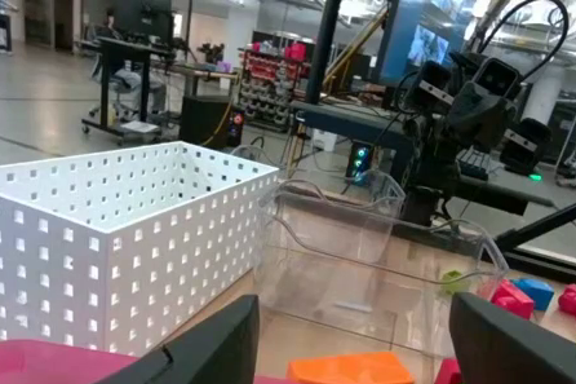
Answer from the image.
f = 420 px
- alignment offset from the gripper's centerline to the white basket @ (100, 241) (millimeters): left 148, then down 35
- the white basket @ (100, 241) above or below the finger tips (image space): above
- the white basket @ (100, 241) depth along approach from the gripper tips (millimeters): 145
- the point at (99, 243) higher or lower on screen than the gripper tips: higher
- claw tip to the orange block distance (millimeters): 227
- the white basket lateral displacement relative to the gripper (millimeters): left 148
